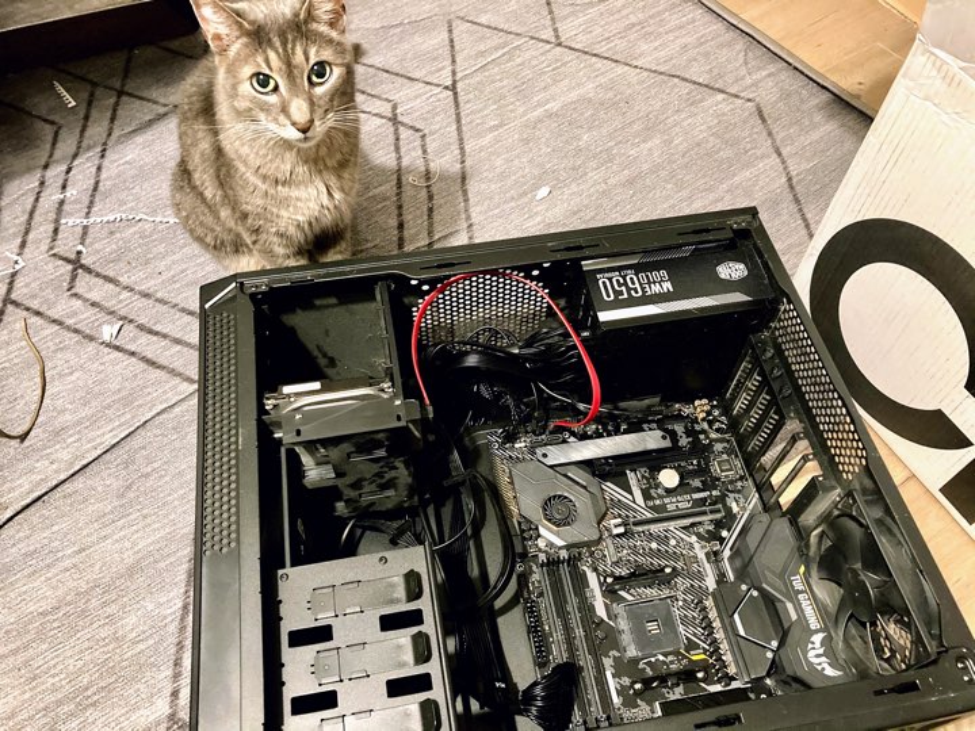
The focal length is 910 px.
| depth difference (the white string on rug located at (117,219) farther than the ram slot located at (577,639)) | 46.5 centimetres |
| depth difference (the surface at (677,190) farther than the surface at (180,554)) | 26.0 centimetres |
| distance from the white string on rug located at (117,219) to the motherboard located at (627,557) | 83.9 centimetres |
| distance from the ram slot located at (577,639) to the cooling fan located at (863,597) | 22.8 centimetres |
| distance from camera to the motherboard | 80.0 centimetres |
